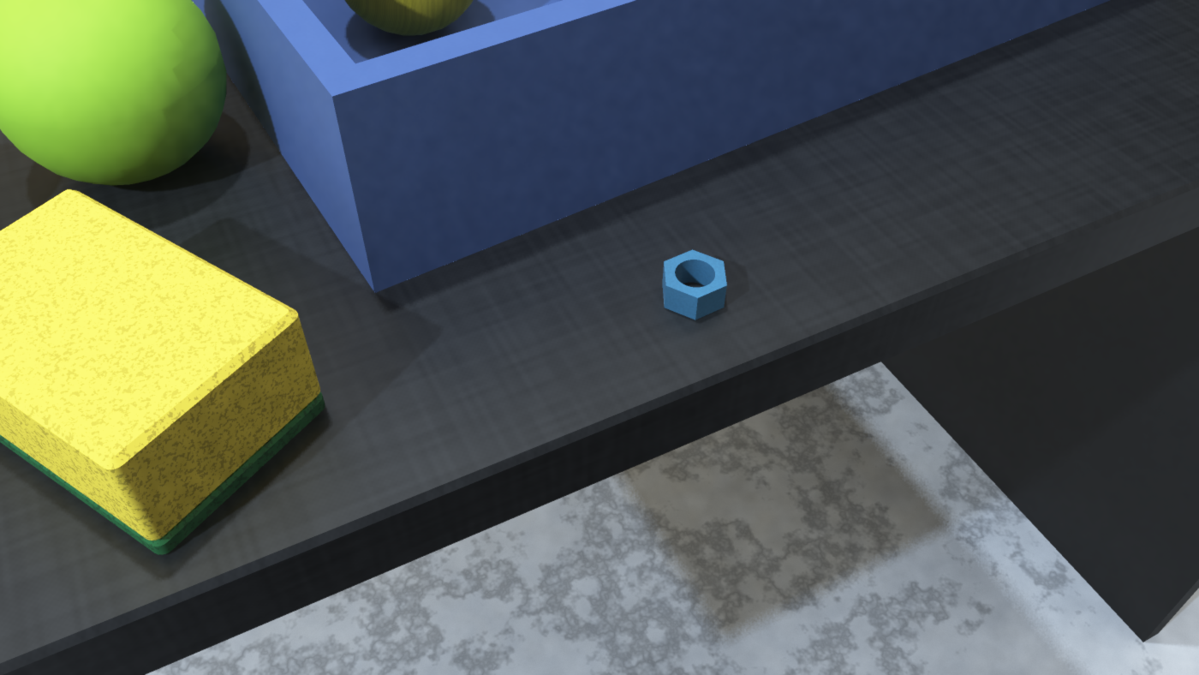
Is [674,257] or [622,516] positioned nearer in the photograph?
[674,257]

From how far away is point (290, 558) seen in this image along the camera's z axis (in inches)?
10.51

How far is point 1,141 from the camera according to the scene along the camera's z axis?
1.259ft

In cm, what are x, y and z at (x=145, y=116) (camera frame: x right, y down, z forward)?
(-14.7, -7.1, 32.8)

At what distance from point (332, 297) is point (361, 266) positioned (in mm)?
14

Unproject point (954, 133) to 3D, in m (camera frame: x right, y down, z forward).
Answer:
(0.137, -0.079, 0.392)

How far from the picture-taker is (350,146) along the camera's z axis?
11.38 inches

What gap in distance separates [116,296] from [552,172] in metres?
0.14

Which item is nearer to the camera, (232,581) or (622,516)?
(232,581)

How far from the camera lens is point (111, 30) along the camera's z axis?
318 mm

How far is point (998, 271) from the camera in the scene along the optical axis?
345mm

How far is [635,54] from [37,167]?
0.23 metres

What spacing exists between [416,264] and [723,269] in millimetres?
100

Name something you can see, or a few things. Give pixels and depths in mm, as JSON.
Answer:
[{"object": "sponge", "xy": [141, 369], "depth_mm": 254}]

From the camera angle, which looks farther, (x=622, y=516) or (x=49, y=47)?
(x=622, y=516)

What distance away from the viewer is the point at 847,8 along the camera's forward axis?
36.7 cm

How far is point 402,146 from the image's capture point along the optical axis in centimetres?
29.9

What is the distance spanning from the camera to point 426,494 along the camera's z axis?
27.9 cm
